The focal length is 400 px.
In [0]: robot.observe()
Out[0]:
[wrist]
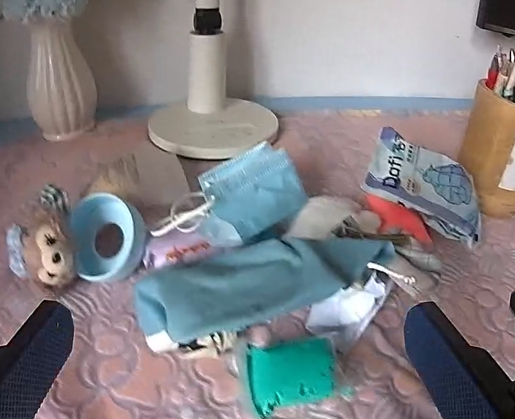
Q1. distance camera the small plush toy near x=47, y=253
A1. It's 24.2 cm away.

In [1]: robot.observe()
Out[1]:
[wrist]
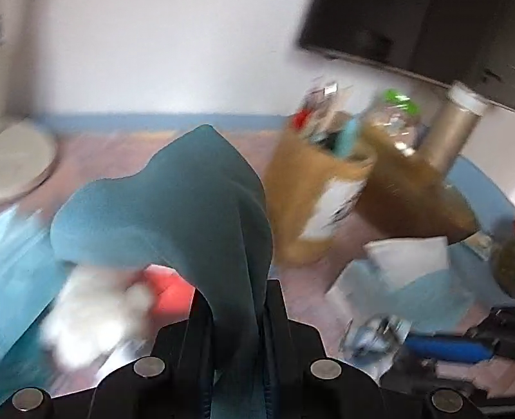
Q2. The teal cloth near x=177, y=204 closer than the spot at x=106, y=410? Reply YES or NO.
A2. NO

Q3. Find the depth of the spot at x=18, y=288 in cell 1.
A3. Depth: 21.6 cm.

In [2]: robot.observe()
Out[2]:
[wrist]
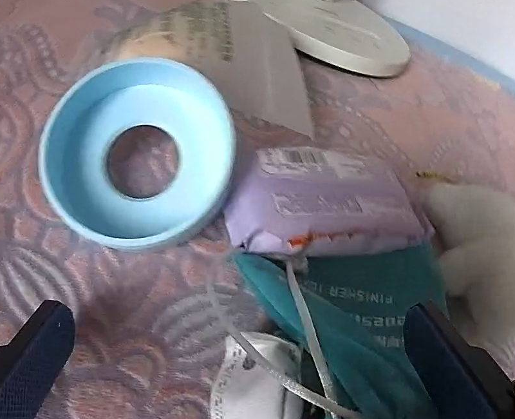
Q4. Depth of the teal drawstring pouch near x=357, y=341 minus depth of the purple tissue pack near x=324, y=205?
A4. Approximately -2.9 cm.

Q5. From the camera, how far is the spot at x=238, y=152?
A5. I'd say 14.5 cm.

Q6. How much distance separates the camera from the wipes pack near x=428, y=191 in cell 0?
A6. Its depth is about 32.3 cm.

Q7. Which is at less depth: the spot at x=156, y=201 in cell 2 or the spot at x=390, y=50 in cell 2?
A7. I'd say the spot at x=156, y=201 in cell 2.

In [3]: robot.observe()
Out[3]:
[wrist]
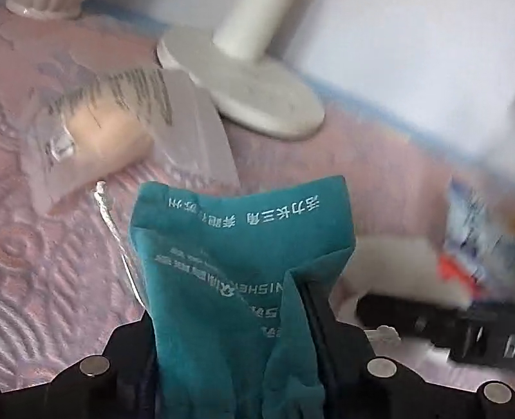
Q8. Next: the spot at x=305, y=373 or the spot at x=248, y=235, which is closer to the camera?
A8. The spot at x=305, y=373, I think.

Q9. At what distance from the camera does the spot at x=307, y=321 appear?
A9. 10.0 cm.

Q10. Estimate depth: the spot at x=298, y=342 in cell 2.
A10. It's 11.5 cm away.

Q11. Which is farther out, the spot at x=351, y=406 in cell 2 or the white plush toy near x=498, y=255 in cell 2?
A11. The white plush toy near x=498, y=255 in cell 2, I'd say.

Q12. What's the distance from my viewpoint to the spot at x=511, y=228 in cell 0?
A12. I'd say 35.3 cm.

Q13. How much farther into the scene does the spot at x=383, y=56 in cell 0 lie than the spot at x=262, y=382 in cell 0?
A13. Just about 35.5 cm.

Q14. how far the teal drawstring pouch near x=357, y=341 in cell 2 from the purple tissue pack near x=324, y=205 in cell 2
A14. approx 5.0 cm

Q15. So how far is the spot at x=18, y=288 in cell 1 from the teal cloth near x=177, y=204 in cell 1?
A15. Looks like 17.4 cm.

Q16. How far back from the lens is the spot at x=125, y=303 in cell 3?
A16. Estimated at 15.1 cm.

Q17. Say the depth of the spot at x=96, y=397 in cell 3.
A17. That's 6.9 cm.

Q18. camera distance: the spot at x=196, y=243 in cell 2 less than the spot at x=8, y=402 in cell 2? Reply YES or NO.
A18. NO

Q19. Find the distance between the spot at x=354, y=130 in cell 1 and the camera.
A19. About 29.6 cm from the camera.

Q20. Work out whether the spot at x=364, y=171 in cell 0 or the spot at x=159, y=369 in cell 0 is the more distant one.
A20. The spot at x=364, y=171 in cell 0 is the more distant one.

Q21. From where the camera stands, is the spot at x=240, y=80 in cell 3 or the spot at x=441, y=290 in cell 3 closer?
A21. I'd say the spot at x=441, y=290 in cell 3.

